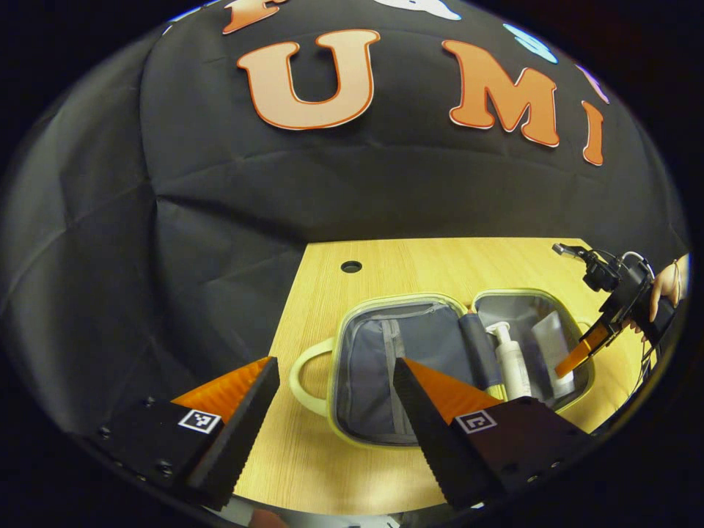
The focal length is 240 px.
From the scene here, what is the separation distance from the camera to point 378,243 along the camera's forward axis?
0.739 meters

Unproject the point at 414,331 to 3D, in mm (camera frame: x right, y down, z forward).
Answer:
(111, 134, 385)

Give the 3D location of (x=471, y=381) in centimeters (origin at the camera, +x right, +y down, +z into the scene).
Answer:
(18.7, 20.2, 28.4)

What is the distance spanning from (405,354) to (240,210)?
0.583 m

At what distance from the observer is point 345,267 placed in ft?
2.115

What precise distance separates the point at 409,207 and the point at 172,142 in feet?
2.239

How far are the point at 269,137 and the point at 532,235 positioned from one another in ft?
2.991

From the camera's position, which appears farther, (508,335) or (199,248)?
(199,248)

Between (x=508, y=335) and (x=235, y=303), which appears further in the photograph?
(x=235, y=303)

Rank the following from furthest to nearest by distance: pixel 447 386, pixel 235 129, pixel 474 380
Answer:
pixel 235 129 → pixel 474 380 → pixel 447 386

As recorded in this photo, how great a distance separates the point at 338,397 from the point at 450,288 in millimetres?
399

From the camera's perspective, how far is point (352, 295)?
1.775 ft

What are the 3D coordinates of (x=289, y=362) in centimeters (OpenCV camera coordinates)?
(-11.1, 20.2, 37.7)

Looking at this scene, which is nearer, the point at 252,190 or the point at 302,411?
the point at 302,411

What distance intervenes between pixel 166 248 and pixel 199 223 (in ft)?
0.510

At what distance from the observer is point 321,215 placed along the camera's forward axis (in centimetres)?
62.7

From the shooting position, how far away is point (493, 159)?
0.480 metres

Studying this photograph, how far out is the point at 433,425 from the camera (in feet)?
0.253

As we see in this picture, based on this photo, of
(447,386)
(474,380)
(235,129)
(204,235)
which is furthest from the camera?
(204,235)

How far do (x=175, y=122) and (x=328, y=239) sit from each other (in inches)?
23.90

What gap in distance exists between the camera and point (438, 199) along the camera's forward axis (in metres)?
0.594

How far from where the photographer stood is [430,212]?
0.628 metres

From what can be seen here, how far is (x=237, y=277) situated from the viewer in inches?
28.63
